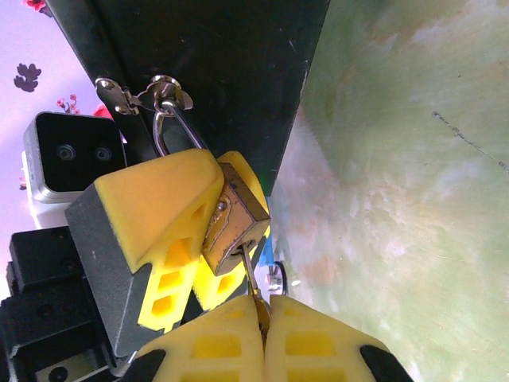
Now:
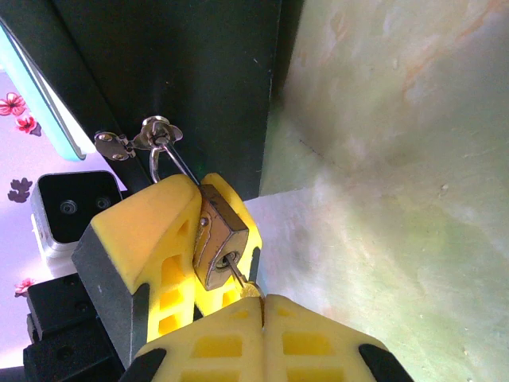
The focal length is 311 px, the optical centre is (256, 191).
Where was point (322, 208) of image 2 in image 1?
[440, 208]
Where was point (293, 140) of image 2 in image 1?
[418, 108]
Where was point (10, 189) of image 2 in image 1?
[17, 75]
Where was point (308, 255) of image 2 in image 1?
[384, 246]
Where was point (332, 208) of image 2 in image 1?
[465, 218]
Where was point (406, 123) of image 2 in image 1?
out of view
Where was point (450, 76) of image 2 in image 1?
out of view
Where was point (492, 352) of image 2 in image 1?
out of view
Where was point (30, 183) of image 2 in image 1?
[39, 71]
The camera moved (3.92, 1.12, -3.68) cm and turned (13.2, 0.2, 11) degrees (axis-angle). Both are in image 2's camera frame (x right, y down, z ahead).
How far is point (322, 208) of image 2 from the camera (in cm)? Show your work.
Same point in image 1: (440, 208)
Lens distortion: small
With the camera's turn undone = (440, 208) rotated by (-13.2, -0.2, -11) degrees = (450, 244)
Shift in x = 450 − 322 = 128 px
Pixels from centre = 450 − 256 = 194 px
Depth = (focal length × move right − pixels from centre × move ahead) ÷ shift = (311 × 3.92 − 194 × (-3.68)) ÷ 128 = (1219.12 − (-713.92)) ÷ 128 = 1933.04 ÷ 128 = 15.1 cm
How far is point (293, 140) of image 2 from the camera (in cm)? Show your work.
Same point in image 1: (418, 108)
Lens distortion: small
With the camera's turn undone = (418, 108) rotated by (-13.2, -0.2, -11) degrees = (398, 154)
Shift in x = 398 − 293 = 105 px
Pixels from centre = 398 − 256 = 142 px
Depth = (focal length × move right − pixels from centre × move ahead) ÷ shift = (311 × 3.92 − 142 × (-3.68)) ÷ 105 = (1219.12 − (-522.56)) ÷ 105 = 1741.68 ÷ 105 = 16.6 cm
